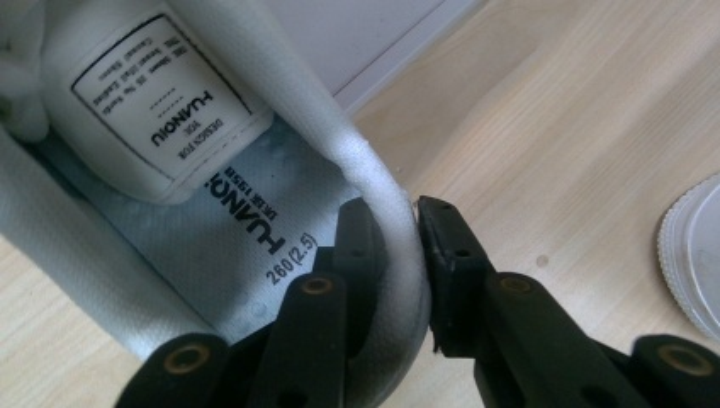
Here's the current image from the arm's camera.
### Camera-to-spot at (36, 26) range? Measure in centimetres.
9.3 centimetres

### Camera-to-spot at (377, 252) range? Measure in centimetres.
8.9 centimetres

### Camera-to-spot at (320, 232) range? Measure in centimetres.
11.8 centimetres

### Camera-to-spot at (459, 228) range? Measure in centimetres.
8.9 centimetres

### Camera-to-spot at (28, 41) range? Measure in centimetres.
9.3 centimetres

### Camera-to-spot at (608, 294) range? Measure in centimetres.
18.4 centimetres

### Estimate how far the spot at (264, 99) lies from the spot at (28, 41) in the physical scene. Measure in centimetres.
6.1 centimetres

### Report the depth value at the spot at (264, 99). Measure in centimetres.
9.4 centimetres

